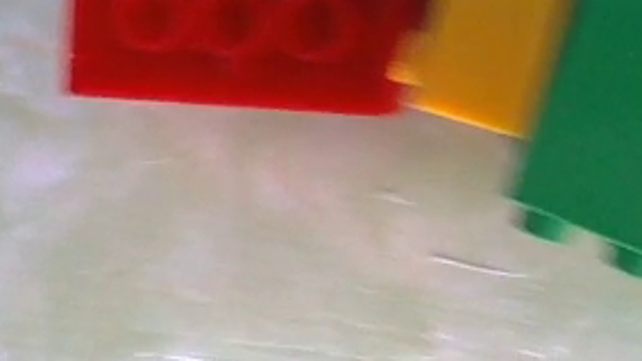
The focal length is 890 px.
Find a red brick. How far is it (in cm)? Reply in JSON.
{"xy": [239, 19], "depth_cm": 16.4}
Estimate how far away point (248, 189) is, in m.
0.185
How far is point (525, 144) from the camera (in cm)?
14.2
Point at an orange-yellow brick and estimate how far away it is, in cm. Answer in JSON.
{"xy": [497, 28], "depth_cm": 14.3}
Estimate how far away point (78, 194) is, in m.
0.193
